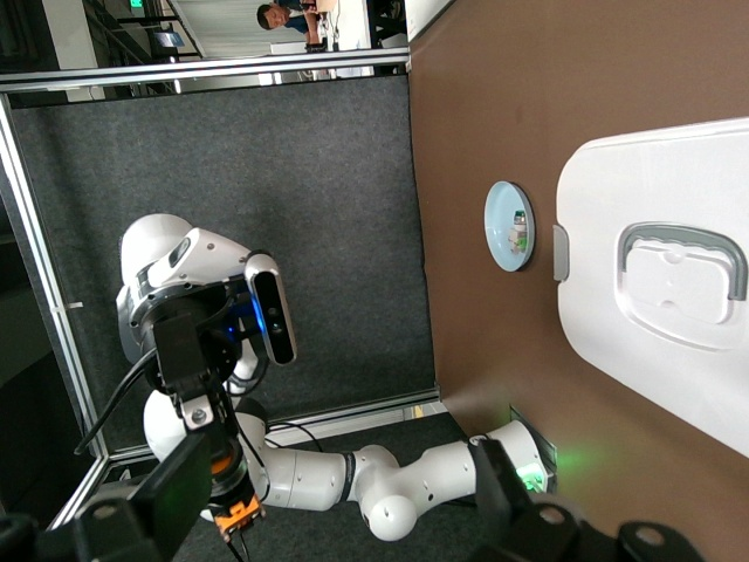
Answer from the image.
<question>In photo terms, if a rope tied to the orange switch is pulled rightwards, does the orange switch move toward the centre or away from the centre?</question>
<answer>Toward the centre.</answer>
<question>Moving sideways, through which edge could the orange switch leave the frame only after the longer trip: left or right?</question>
<answer>Right.</answer>
